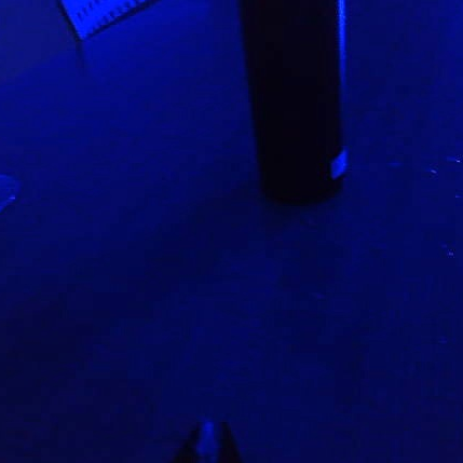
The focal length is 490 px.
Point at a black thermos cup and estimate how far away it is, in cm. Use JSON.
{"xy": [293, 22], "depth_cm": 28.5}
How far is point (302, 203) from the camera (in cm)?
35.9
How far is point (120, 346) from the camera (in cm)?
27.5
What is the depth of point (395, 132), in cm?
42.5
